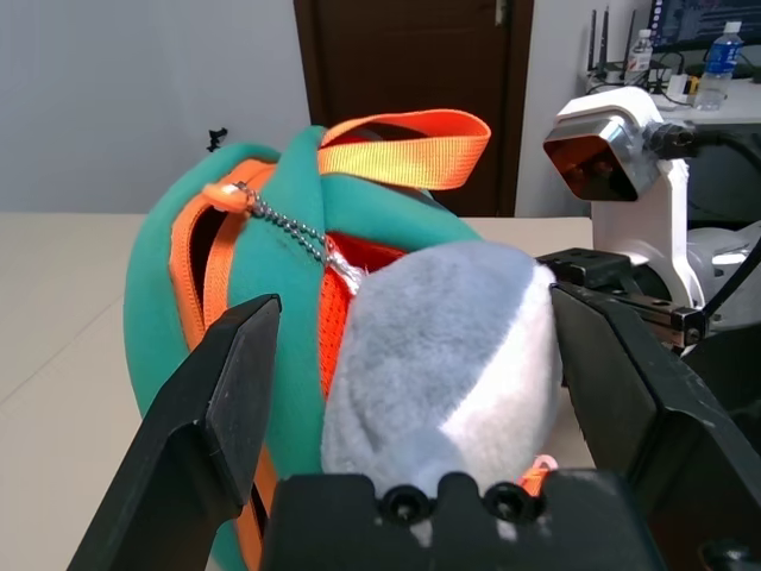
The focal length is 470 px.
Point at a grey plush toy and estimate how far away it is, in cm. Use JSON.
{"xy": [447, 377], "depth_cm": 10.5}
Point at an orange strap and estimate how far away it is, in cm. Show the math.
Location: (436, 161)
Opposite edges: (320, 149), (483, 149)
Span in pixels = 483 - 320 = 163 px
Real span ≈ 6.7 cm
Depth = focal length * real span / span in pixels = 470 * 6.7 / 163 = 19.3 cm
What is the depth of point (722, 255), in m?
0.233
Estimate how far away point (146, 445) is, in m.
0.071
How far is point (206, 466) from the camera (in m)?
0.079
